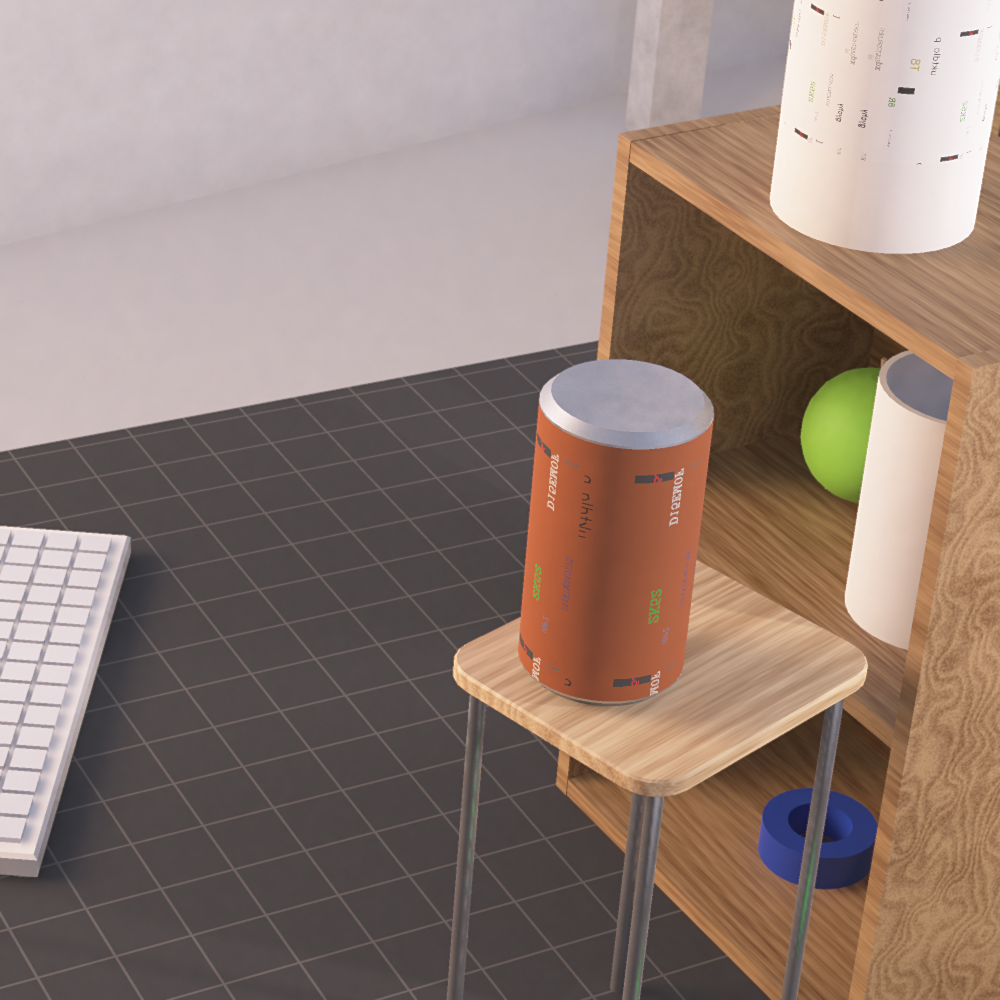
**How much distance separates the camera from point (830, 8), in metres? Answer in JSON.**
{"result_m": 1.12}

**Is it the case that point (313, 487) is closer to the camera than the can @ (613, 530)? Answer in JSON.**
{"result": false}

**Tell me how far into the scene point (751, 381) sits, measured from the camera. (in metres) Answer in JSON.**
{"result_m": 1.35}

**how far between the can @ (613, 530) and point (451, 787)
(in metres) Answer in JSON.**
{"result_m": 0.41}

